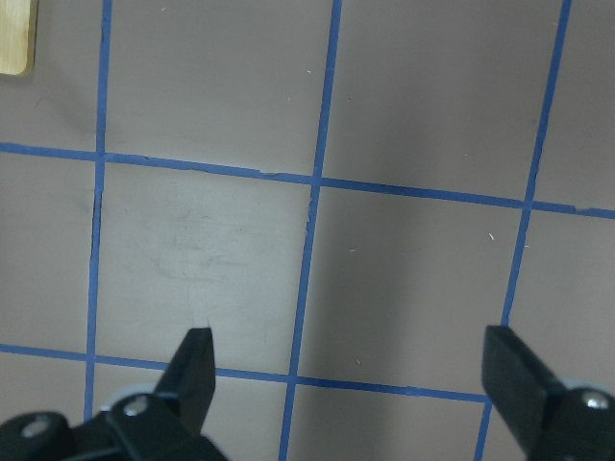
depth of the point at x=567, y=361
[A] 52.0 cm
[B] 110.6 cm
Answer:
[A] 52.0 cm
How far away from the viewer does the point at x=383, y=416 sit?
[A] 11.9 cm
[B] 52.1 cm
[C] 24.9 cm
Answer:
[B] 52.1 cm
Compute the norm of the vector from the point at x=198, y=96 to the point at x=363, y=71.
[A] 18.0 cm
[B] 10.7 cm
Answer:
[A] 18.0 cm
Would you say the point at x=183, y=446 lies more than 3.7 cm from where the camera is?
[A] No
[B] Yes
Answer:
[B] Yes
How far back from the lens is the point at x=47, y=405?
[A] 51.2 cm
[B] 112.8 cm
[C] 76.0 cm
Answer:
[A] 51.2 cm
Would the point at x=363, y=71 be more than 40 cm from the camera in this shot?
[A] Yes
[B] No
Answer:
[A] Yes
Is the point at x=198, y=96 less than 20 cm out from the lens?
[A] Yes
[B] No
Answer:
[B] No
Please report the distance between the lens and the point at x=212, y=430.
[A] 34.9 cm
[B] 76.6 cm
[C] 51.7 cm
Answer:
[C] 51.7 cm
